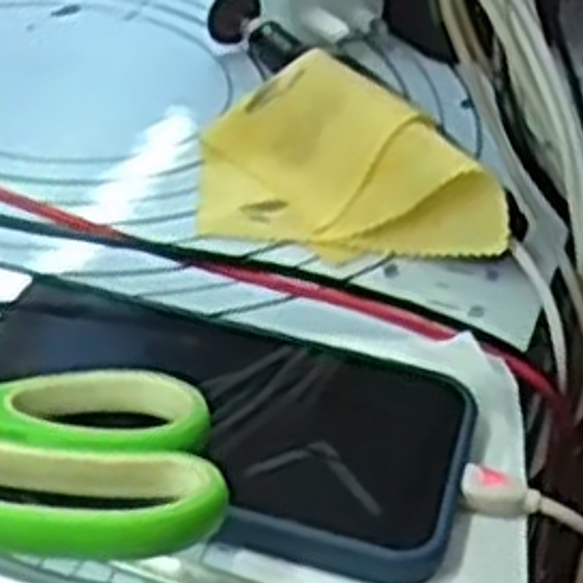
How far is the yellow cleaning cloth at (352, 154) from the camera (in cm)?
43.3
